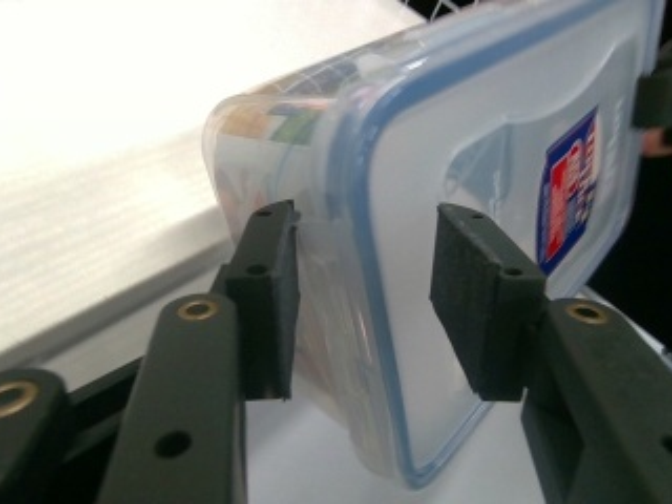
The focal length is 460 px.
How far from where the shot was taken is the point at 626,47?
212mm

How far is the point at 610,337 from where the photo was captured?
6.9cm

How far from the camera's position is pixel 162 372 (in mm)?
61

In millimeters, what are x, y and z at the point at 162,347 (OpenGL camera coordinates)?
(-25, -14, -66)

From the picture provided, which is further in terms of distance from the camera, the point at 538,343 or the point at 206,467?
the point at 538,343

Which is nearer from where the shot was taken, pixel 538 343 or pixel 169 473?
pixel 169 473

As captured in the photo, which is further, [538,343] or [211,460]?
[538,343]

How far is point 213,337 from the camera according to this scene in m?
0.068

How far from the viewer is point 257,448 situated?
0.305 m

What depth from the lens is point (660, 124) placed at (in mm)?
189

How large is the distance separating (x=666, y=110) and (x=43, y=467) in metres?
0.232

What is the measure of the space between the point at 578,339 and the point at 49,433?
7.3cm

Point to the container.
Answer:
[521, 135]

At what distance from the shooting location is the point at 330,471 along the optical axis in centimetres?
31.4

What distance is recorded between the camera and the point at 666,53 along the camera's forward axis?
0.244 m

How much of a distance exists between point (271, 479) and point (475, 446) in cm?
17.1

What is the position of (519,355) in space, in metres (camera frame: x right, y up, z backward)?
(0.034, -0.019, -0.083)

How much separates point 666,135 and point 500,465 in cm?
26.9
